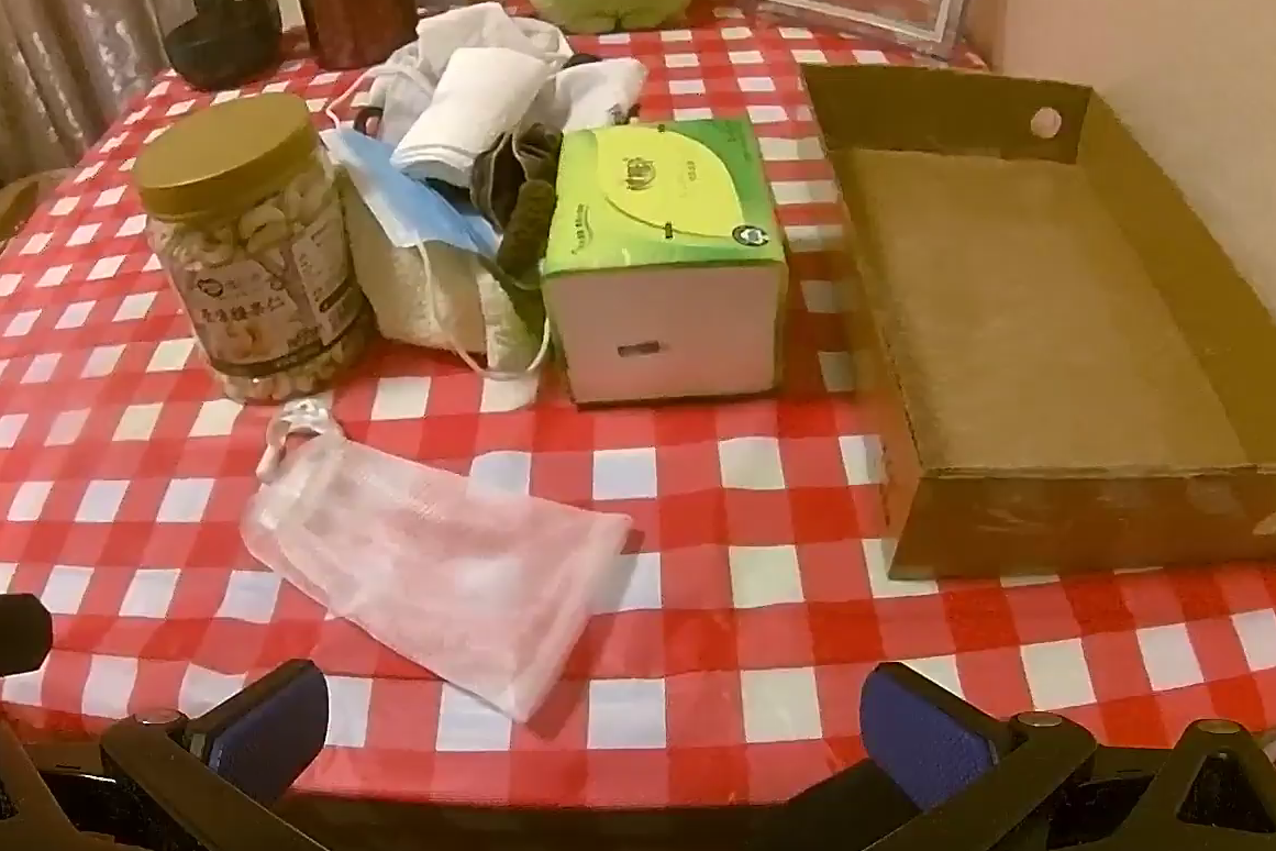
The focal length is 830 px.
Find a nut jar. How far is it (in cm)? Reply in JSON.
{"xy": [239, 189], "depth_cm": 32.5}
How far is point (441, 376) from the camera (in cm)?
40.5
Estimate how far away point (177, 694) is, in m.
0.29
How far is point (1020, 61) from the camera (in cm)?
55.7
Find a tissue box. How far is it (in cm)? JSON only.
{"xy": [665, 249], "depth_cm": 31.5}
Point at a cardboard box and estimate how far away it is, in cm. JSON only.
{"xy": [1080, 388], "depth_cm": 35.5}
